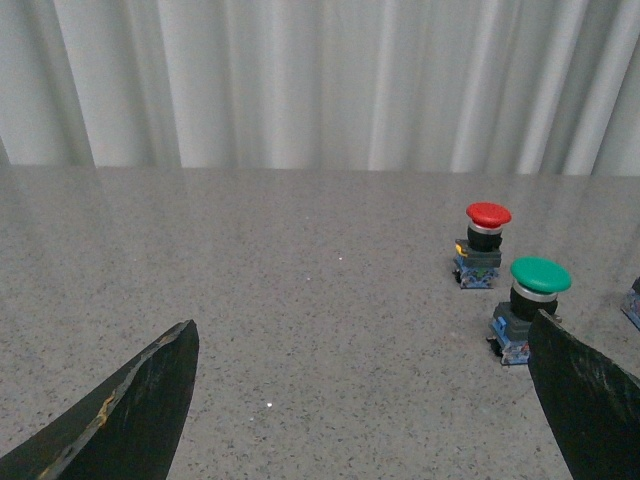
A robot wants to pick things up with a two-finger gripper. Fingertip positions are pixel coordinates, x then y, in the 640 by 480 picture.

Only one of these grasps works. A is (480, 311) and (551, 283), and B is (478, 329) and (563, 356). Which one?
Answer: A

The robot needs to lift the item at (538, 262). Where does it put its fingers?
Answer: [[487, 291], [575, 320]]

